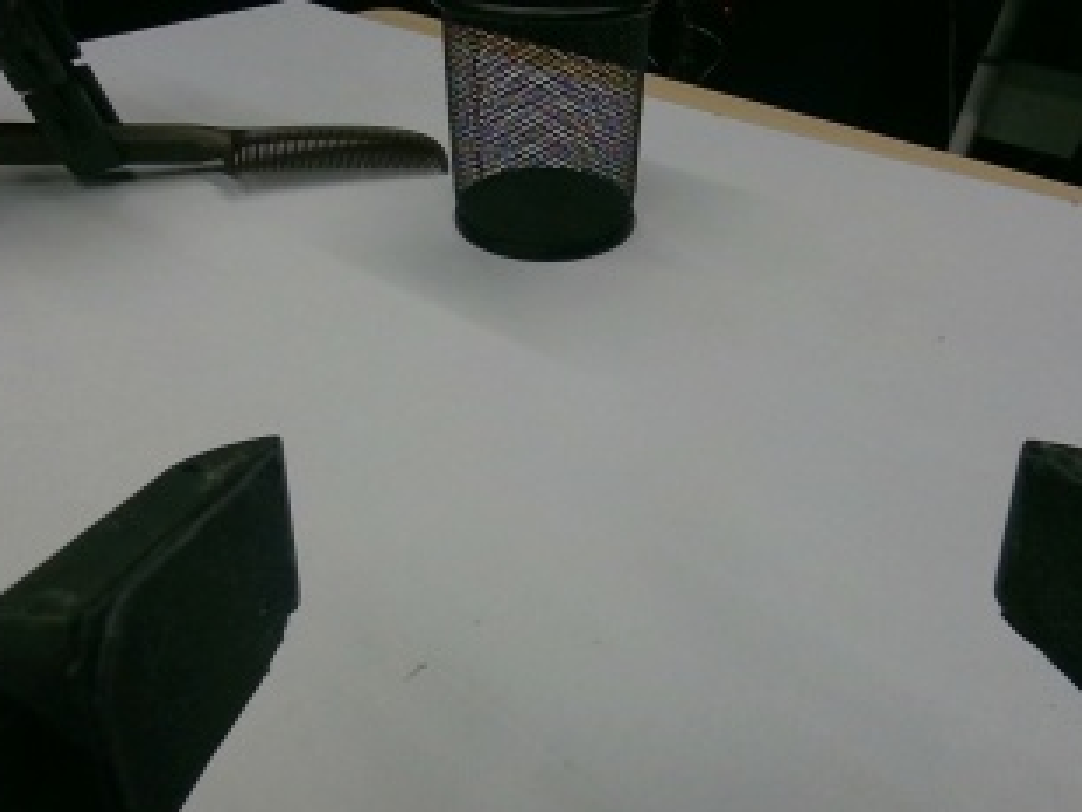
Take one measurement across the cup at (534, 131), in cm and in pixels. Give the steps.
Actual size ~ 7.5 cm
Edge pixels: (453, 131), (639, 131)
Apparent size = 639 - 453 = 186 px
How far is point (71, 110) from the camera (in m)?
0.339
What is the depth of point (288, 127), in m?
0.375
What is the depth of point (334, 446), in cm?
23.6
